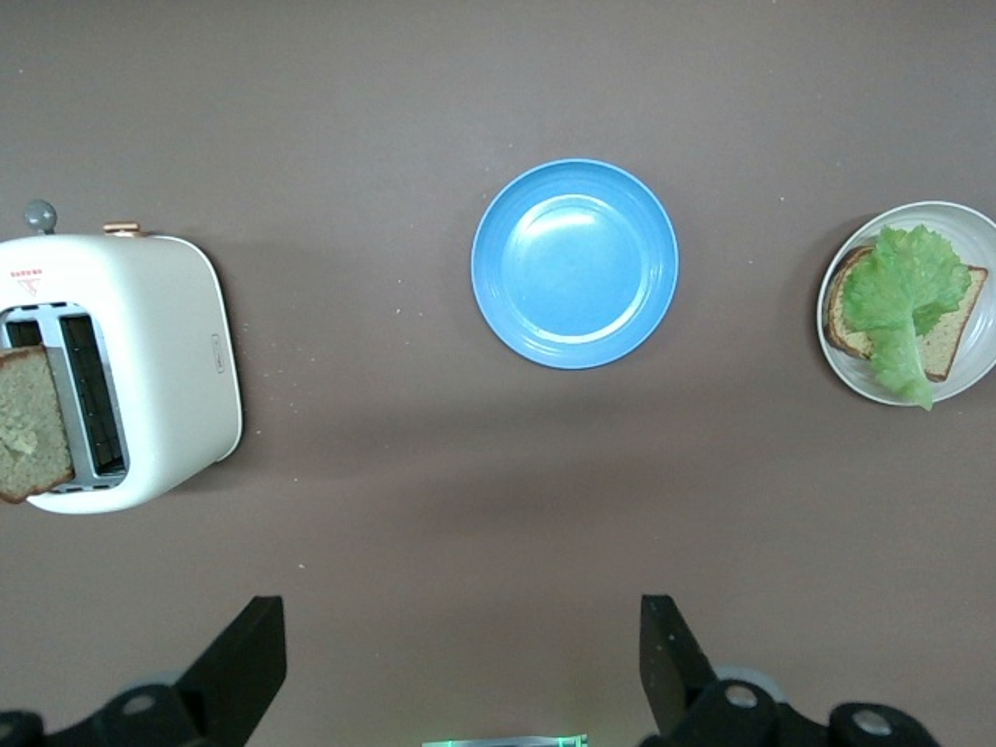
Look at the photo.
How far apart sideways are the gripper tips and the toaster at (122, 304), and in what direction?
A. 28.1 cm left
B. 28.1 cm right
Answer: A.
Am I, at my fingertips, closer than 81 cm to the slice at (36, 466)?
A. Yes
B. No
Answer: A.
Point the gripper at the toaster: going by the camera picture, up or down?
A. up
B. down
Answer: A.
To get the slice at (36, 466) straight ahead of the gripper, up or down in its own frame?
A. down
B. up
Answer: A.
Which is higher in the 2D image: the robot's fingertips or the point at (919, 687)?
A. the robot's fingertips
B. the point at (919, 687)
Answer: A.
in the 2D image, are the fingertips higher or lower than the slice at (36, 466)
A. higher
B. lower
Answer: B.
